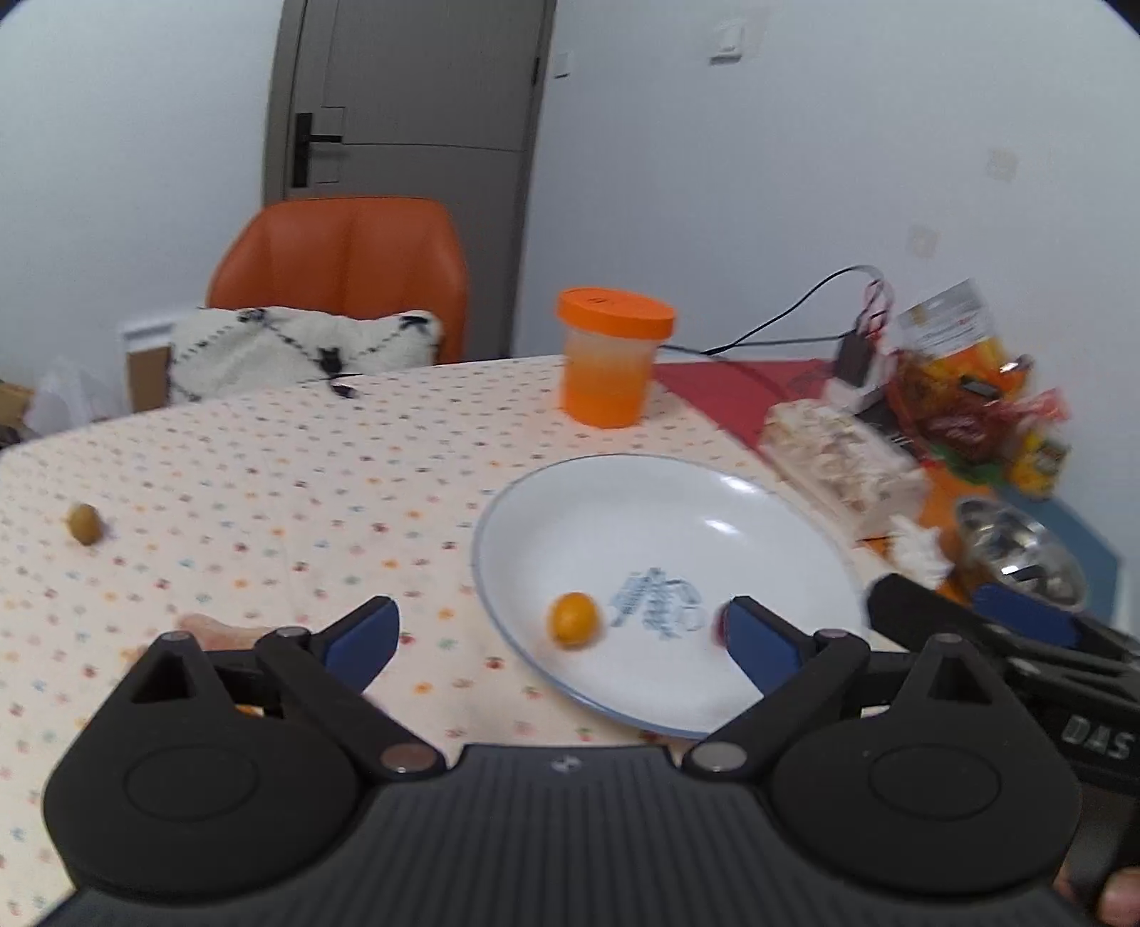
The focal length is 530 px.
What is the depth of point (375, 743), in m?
0.063
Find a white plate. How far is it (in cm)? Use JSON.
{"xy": [677, 514], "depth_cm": 33.5}
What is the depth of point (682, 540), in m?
0.323
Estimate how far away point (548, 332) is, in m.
1.704
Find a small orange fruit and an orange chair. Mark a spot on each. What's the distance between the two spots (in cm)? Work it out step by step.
Small orange fruit: pixel (572, 621), depth ≈ 23.8 cm
Orange chair: pixel (343, 272), depth ≈ 83.8 cm
Gap across the image ≈ 58.8 cm
Depth gap = 83.8 − 23.8 = 60.0 cm
Total distance = √(gap across the image² + depth gap²) = √(58.8² + 60.0²) = 84.0 cm
